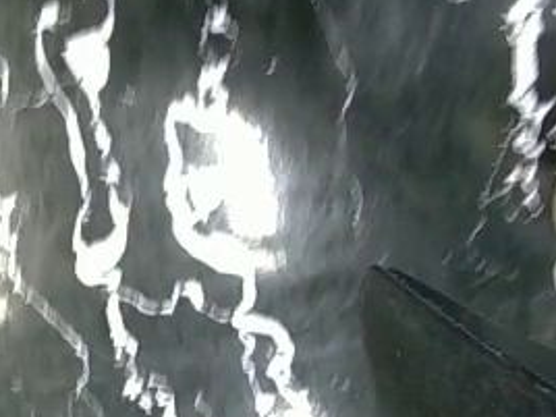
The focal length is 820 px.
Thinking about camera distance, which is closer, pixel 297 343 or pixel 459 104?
pixel 459 104

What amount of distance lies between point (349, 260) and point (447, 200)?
0.135ft

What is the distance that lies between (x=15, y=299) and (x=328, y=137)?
0.132 m

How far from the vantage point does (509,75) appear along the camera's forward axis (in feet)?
0.954

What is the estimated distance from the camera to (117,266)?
0.989 ft

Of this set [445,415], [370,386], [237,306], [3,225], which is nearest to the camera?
[445,415]

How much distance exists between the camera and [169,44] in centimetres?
27.0

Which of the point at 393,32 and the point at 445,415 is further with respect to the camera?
the point at 393,32

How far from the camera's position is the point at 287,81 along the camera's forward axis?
0.922 feet

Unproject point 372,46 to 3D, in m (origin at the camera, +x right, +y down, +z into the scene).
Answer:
(0.031, -0.054, 0.280)

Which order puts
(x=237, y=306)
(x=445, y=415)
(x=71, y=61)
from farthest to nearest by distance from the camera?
(x=237, y=306)
(x=71, y=61)
(x=445, y=415)

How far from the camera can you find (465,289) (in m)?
0.324

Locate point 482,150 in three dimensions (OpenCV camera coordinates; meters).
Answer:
(0.070, -0.021, 0.301)

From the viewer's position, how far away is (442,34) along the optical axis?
0.282 m

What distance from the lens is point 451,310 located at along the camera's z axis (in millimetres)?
125

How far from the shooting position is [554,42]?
0.288m

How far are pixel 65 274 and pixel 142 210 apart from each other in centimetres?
4.0

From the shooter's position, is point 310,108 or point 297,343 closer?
point 310,108

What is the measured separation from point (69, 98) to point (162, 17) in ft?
0.140

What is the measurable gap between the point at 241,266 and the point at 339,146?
5.8cm

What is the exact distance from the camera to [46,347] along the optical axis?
1.024 feet

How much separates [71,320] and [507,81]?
18.0 centimetres

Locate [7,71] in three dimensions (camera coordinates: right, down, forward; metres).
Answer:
(-0.092, -0.047, 0.266)
